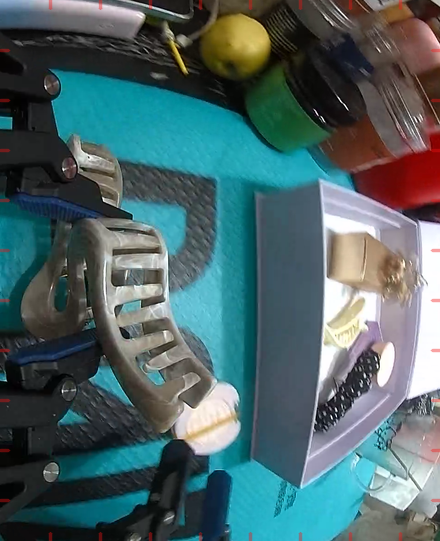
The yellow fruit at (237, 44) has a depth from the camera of 15.6 cm.
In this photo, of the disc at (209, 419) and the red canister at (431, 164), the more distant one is the red canister.
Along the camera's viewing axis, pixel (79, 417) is 13.4 cm out.
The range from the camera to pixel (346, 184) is 28.8 cm.
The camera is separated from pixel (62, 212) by 8.0 cm.
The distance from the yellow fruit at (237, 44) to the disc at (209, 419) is 26.1 cm.
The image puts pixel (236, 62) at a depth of 16.9 cm.
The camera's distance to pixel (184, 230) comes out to 17.4 cm.
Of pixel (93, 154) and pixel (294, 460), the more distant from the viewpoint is pixel (294, 460).
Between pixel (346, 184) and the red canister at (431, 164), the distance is 10.3 cm.
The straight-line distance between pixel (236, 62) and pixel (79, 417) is 25.9 cm.
